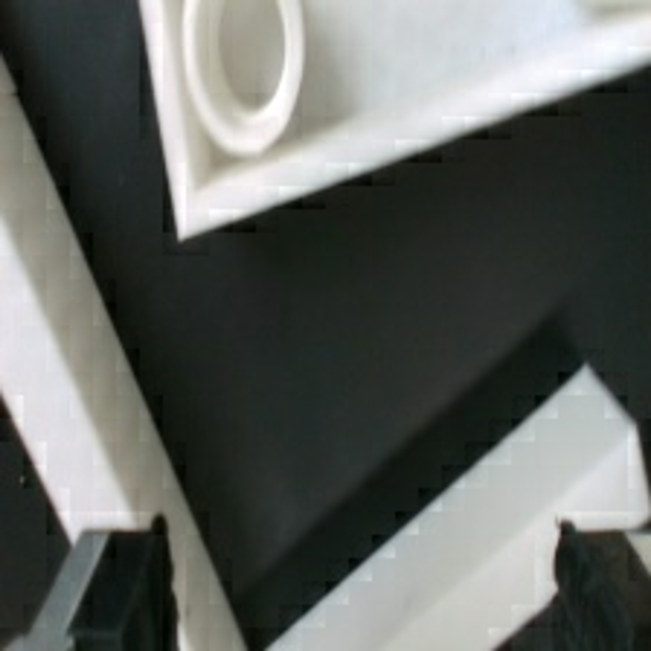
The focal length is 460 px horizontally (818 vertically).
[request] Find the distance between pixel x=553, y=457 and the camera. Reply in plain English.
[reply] I'd estimate 163 millimeters.
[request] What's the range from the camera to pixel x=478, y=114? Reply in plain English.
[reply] Its depth is about 133 millimeters.
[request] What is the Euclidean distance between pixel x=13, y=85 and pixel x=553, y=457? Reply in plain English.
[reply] Straight line: 195 millimeters.
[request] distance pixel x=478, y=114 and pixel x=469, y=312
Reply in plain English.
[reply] Somewhere around 52 millimeters.
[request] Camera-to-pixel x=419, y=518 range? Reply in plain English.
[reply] I'd estimate 181 millimeters.
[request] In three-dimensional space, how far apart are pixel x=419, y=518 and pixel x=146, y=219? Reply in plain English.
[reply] Straight line: 120 millimeters.
